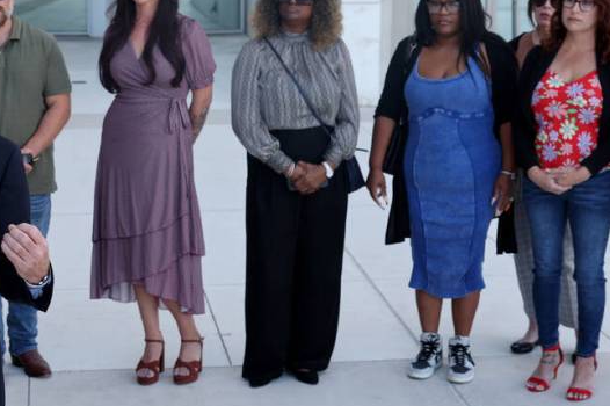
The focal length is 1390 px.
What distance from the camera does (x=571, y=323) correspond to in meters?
6.38

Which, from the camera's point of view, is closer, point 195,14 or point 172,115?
point 172,115

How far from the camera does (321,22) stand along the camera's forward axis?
5897 mm

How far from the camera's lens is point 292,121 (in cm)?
594

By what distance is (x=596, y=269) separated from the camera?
19.7 ft

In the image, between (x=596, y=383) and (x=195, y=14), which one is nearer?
(x=596, y=383)

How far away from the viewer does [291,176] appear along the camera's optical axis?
5921 mm

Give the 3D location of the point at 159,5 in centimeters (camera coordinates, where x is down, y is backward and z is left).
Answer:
(-83, -585, 61)

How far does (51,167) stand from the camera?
19.9 feet

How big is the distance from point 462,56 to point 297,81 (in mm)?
691

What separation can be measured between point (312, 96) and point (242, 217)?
3.43 meters

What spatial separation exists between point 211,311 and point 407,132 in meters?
1.76

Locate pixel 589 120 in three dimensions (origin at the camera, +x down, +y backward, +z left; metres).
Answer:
(-0.34, -5.80, -1.16)

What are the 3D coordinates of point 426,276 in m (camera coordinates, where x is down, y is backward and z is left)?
(0.32, -6.18, -0.53)

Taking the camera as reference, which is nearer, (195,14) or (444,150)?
(444,150)

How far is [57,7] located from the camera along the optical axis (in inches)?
799

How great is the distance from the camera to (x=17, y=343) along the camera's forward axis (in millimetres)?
6219

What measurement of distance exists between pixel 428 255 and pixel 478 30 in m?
1.00

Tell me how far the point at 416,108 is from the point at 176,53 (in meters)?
1.04

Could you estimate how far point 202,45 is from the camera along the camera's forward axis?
19.6 feet

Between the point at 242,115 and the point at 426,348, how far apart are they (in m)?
1.35
